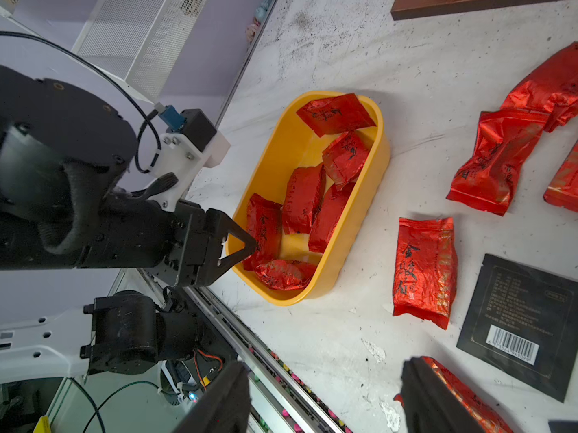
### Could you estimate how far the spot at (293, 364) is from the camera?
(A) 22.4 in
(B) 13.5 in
B

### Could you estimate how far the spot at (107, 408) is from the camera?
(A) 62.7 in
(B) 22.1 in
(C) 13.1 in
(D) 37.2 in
B

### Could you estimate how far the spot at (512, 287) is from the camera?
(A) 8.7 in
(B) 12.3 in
A

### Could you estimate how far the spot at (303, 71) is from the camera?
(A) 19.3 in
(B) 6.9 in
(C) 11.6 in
A

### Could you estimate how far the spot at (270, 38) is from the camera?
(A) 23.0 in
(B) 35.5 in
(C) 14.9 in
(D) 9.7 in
A

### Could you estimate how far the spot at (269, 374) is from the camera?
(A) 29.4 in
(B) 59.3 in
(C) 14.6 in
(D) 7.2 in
C

